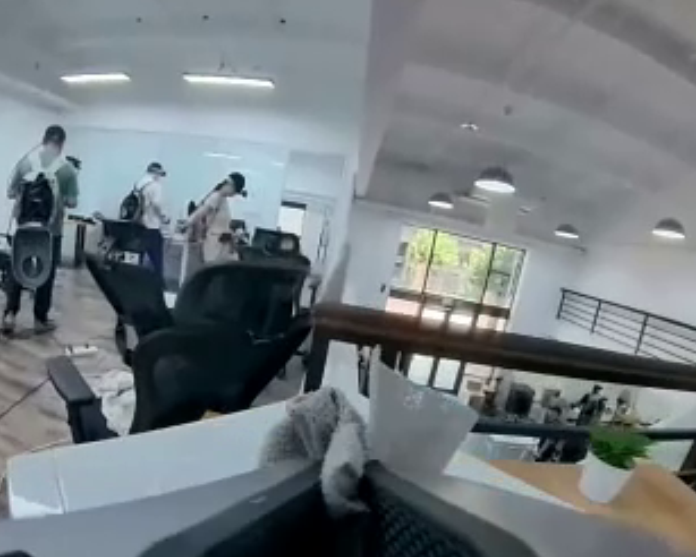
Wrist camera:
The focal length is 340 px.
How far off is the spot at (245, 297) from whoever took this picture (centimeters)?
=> 71.6 centimeters
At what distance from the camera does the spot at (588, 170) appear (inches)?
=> 216.5 inches
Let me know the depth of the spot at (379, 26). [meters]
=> 1.389 meters
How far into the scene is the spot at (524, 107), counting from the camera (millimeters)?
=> 4364 millimeters
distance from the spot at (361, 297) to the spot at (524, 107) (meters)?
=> 4.699 meters
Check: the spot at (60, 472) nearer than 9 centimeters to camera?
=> no
